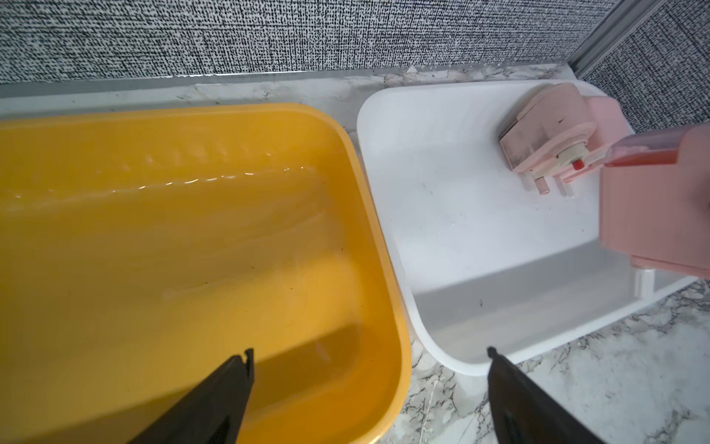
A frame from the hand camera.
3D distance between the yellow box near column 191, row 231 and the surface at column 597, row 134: 43.1 centimetres
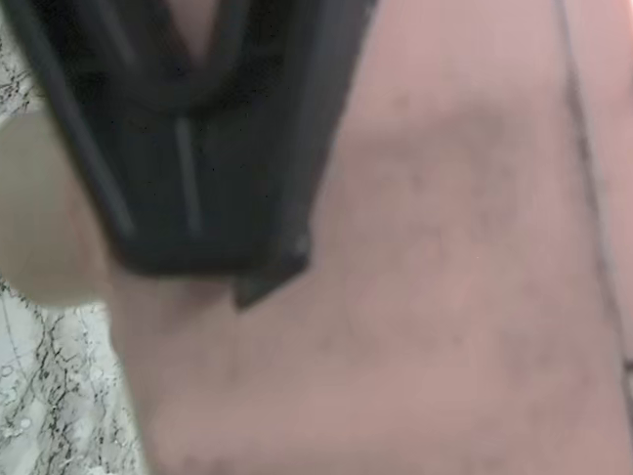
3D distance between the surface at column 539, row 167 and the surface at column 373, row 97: 1.4 centimetres
